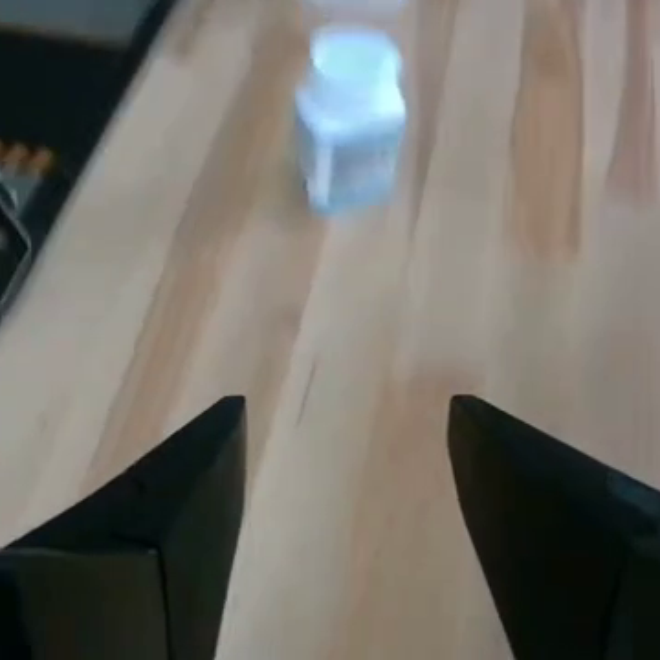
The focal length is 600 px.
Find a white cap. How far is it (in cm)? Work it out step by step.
Position in the image: (356, 63)
Edges: (310, 64), (400, 64)
Size in the image = 400 − 310 = 90 px
True size ≈ 4.1 cm
Depth = focal length × true size ÷ size in the image = 600 × 4.1 ÷ 90 = 27.3 cm
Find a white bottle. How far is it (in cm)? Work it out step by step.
Position in the image: (352, 107)
Edges: (297, 120), (406, 120)
Size in the image = 406 − 297 = 109 px
True size ≈ 5.2 cm
Depth = focal length × true size ÷ size in the image = 600 × 5.2 ÷ 109 = 28.6 cm
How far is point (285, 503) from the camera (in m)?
0.262
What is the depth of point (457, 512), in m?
0.264
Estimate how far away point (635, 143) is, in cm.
36.4
